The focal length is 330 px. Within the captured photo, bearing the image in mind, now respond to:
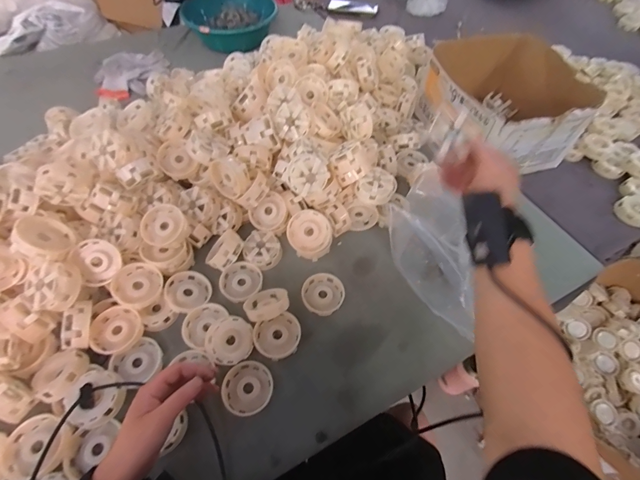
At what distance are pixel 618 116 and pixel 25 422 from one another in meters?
1.270

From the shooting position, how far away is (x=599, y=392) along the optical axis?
86.6cm

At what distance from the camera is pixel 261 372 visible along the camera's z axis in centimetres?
47.5

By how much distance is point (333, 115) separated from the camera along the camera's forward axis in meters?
0.646

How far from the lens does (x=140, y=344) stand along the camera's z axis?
493 mm

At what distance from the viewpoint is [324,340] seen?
0.505 metres

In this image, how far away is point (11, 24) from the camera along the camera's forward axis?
1974 mm

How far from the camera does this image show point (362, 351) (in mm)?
487

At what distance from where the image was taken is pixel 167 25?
107.9 cm

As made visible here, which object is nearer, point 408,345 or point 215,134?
point 408,345

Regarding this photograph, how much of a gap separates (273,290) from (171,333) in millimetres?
168

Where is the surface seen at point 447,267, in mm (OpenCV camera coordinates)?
(196, 42, 505)

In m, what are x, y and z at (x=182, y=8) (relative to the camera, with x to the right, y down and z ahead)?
(-0.407, -0.683, 0.975)

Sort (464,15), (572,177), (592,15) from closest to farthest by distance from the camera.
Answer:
(572,177) → (592,15) → (464,15)

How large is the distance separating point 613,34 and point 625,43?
54 mm

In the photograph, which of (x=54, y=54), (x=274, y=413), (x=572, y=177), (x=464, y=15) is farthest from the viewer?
(x=464, y=15)

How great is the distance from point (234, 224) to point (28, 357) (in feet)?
1.132

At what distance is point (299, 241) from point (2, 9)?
2.661 metres

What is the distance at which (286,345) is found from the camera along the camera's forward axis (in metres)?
0.479

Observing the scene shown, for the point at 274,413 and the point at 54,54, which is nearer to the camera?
the point at 274,413

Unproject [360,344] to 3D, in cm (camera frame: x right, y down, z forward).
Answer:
(6.0, 15.6, 49.3)

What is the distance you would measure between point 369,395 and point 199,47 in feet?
3.316

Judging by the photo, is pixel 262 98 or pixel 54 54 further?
pixel 54 54
